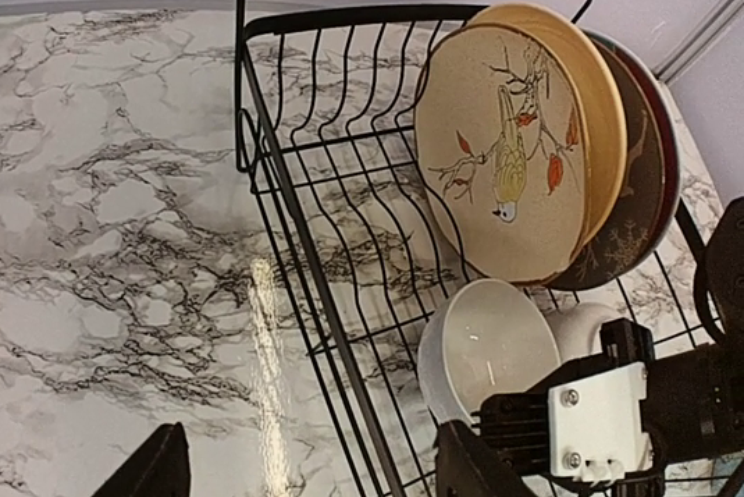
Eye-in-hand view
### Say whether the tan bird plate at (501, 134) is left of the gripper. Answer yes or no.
No.

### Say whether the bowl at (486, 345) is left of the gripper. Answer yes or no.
No.

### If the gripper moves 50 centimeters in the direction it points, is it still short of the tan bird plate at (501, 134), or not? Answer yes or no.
No.

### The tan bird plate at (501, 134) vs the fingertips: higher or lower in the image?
Higher.

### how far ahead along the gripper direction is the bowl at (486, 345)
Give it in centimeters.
18.1 centimeters.

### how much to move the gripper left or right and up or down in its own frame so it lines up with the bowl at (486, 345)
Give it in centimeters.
Right: 12.7 centimeters, down: 13.5 centimeters.

